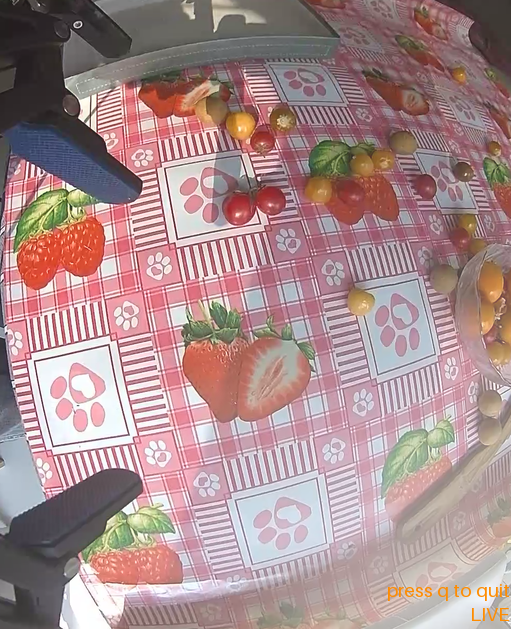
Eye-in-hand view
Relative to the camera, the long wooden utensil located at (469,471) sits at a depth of 21.8 cm.
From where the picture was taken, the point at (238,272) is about 22.1 cm away.
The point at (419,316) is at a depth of 23.9 cm.
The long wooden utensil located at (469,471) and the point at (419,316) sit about 15.7 cm from each other.
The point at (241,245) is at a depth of 22.4 cm.
